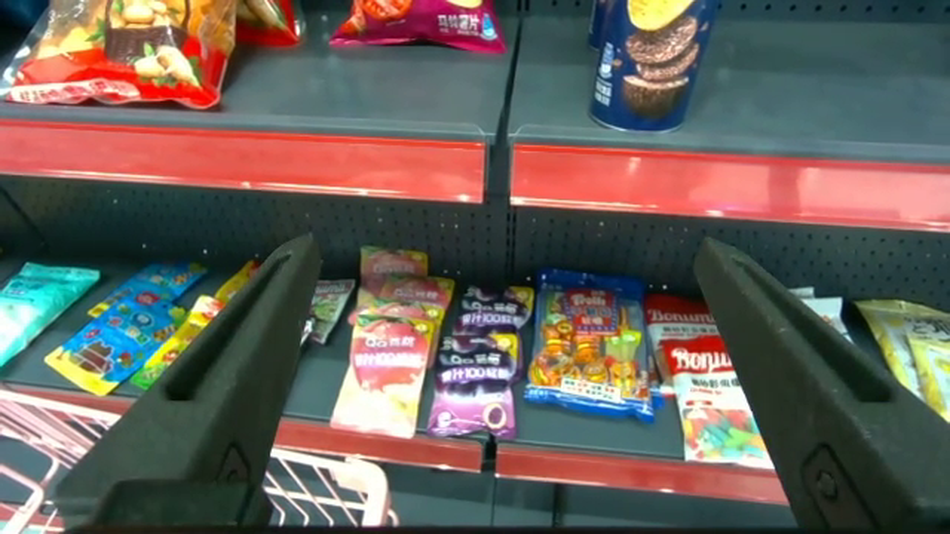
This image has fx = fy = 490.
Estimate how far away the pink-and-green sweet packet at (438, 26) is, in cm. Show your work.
Actual span ≈ 15.1 cm
Opposite edges: (340, 26), (499, 26)
Apparent span = 499 - 340 = 159 px
Depth = focal length · actual span / apparent span = 490 · 15.1 / 159 = 46.5 cm
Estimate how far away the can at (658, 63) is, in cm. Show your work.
Actual span ≈ 6.2 cm
Opposite edges: (600, 54), (698, 70)
Apparent span = √((698 - 600)² + (70 - 54)²) = 99 px
Depth = focal length · actual span / apparent span = 490 · 6.2 / 99 = 30.7 cm
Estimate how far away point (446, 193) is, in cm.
33.4
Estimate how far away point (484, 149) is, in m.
0.323
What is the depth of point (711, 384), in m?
0.616
